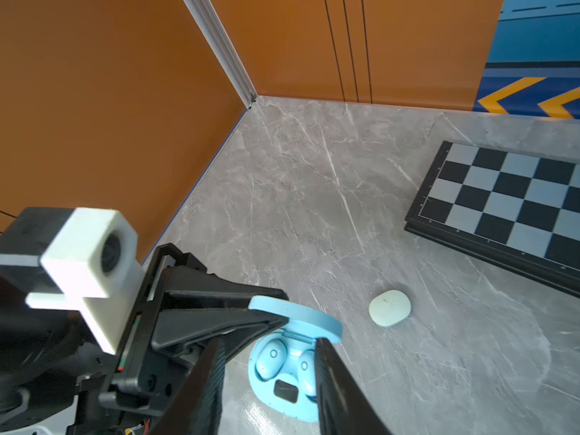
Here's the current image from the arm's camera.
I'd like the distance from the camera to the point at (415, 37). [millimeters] approximately 457 mm
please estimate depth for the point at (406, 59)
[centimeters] approximately 49.5 cm
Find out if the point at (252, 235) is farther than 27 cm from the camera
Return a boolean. true
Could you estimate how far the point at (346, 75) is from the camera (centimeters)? approximately 59.0 cm
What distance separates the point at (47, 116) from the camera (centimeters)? approximately 43.8 cm
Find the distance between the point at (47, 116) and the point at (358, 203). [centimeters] approximately 63.9 cm
